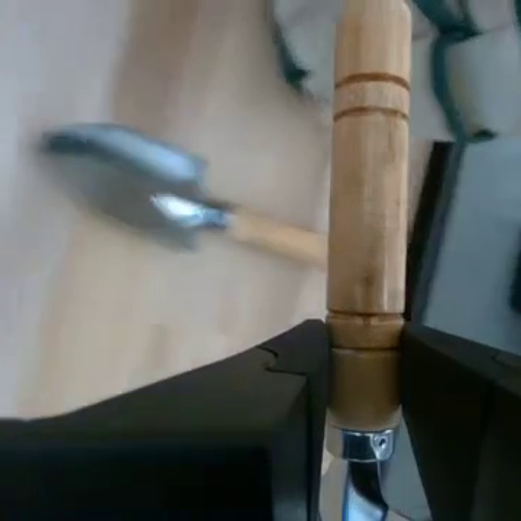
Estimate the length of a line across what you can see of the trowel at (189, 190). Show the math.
Actual span ≈ 4.2 cm
Edge pixels: (163, 242), (204, 161)
Span in the image = sqrt((204 - 163)^2 + (242 - 161)^2) = 91 px
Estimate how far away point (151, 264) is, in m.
0.208
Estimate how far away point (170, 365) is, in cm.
22.3
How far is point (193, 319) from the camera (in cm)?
22.8
